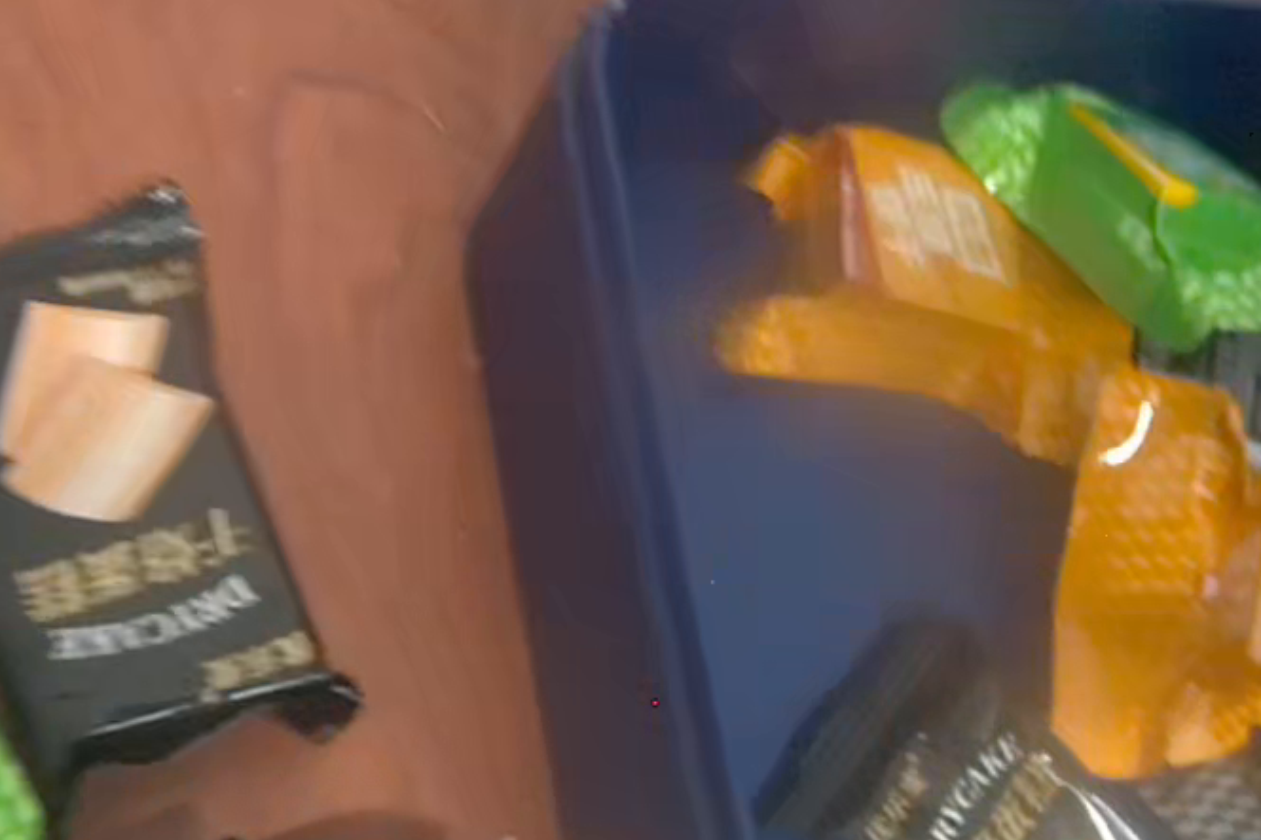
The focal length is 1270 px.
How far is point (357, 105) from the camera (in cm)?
22.5
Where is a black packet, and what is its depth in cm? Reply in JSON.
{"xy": [112, 543], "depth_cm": 17.8}
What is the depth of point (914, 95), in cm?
23.6
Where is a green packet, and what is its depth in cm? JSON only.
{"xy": [1174, 236], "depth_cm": 22.5}
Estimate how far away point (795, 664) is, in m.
0.227
